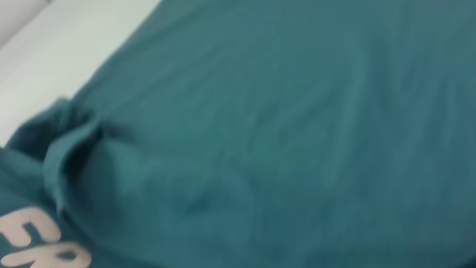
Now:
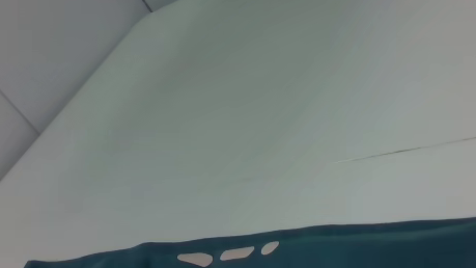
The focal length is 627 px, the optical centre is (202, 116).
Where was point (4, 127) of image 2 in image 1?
out of view
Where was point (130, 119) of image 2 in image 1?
out of view
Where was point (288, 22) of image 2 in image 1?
out of view
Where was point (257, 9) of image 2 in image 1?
out of view
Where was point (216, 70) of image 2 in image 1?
out of view
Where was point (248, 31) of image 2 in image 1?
out of view
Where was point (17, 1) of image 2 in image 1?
out of view
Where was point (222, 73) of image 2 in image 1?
out of view
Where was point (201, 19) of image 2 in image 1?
out of view
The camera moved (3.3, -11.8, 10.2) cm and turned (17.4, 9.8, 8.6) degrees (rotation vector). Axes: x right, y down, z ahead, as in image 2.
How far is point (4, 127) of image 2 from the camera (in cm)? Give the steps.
In image 1: out of view, so can't triangulate
Depth ~ 108.9 cm
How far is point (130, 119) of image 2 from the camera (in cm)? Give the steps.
In image 1: out of view, so can't triangulate
Depth ~ 89.3 cm
